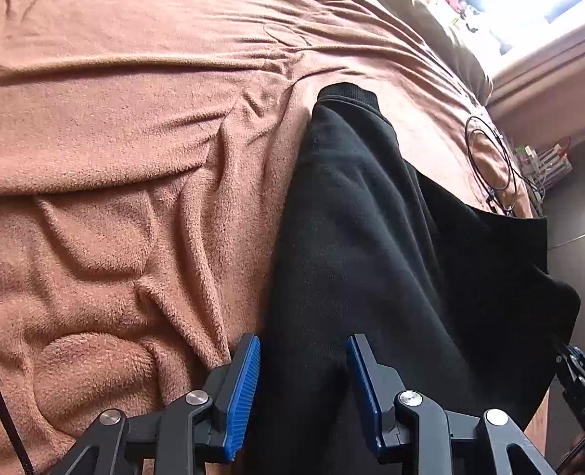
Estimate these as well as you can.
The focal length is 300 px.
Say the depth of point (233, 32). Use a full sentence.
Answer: The camera sees point (233, 32) at a depth of 9.2 in.
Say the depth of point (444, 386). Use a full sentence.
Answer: The camera sees point (444, 386) at a depth of 5.0 in.
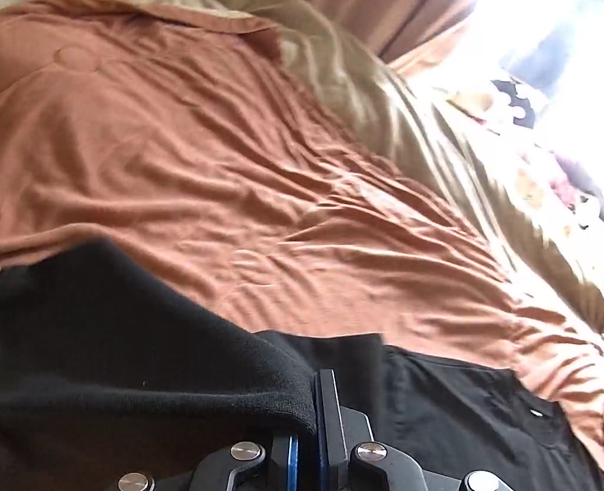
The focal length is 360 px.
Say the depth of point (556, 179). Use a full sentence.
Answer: The camera sees point (556, 179) at a depth of 52.5 in.
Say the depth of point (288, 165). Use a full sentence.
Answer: The camera sees point (288, 165) at a depth of 20.7 in.
